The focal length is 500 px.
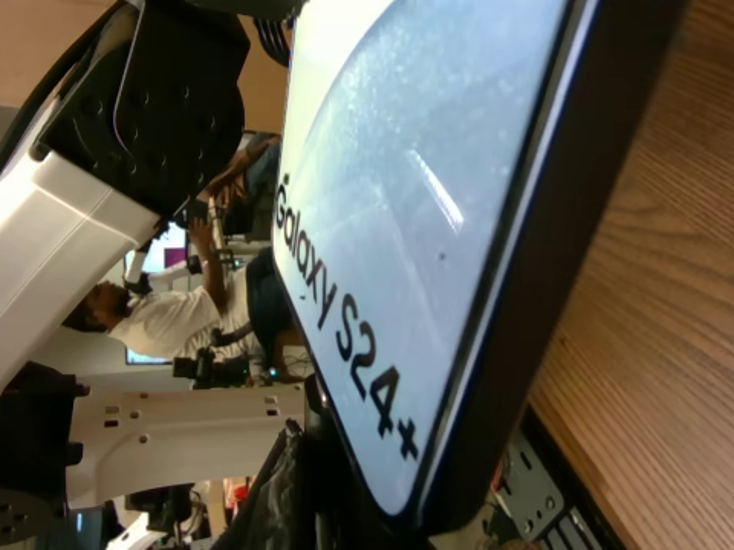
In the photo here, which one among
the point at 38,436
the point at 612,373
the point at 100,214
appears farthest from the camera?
the point at 612,373

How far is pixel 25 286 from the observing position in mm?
238

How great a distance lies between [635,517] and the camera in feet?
1.143

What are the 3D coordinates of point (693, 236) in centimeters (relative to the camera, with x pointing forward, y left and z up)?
(31.1, -19.8, 2.4)

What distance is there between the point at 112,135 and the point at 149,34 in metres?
0.044

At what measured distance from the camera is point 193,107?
0.208 meters

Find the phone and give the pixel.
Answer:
[421,229]

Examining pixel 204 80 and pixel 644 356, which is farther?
pixel 644 356

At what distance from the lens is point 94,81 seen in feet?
0.637

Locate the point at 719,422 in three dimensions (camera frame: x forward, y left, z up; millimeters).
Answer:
(298, -204, -86)

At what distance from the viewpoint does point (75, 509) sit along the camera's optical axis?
12.49 inches

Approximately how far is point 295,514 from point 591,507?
394mm

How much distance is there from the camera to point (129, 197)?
222 millimetres

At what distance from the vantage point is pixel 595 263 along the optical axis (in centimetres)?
37.9

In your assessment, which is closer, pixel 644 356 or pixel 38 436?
pixel 38 436

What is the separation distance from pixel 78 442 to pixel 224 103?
0.247 m

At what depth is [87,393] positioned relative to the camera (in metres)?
0.330

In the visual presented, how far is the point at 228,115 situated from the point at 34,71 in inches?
21.57
